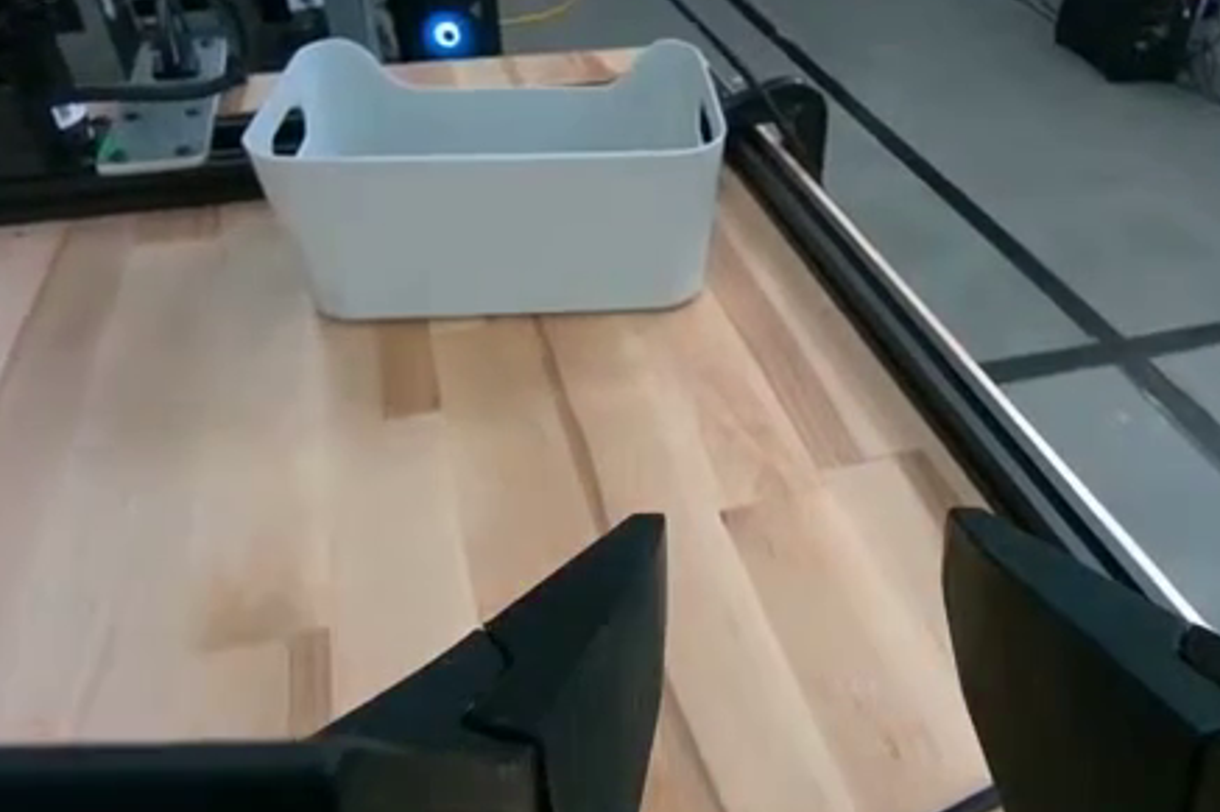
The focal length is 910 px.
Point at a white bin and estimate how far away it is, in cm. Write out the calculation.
Pixel: (484, 166)
Endpoints: (258, 179), (718, 179)
Size in pixels = 718 - 258 = 460 px
Physical size ≈ 18.4 cm
Depth = focal length · physical size / size in pixels = 910 · 18.4 / 460 = 36.4 cm
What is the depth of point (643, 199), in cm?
38.3
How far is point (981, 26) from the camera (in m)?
3.589
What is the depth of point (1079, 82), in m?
3.165
